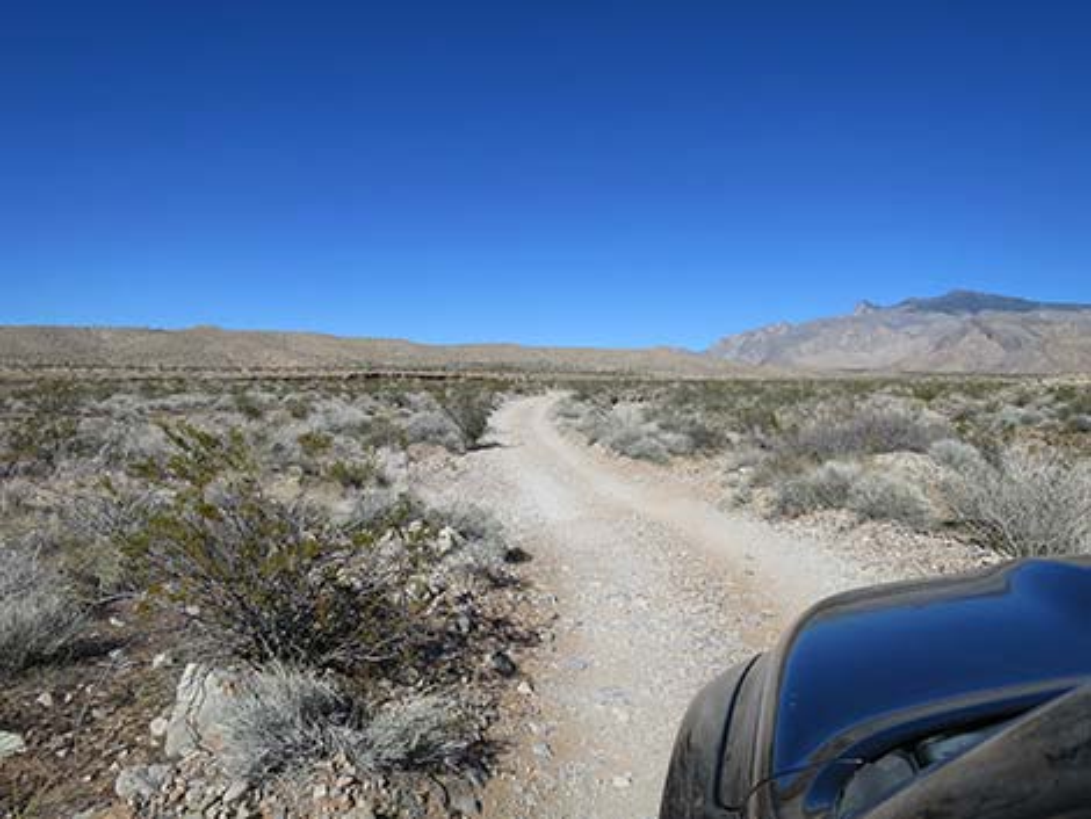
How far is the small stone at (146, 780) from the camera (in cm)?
297.7
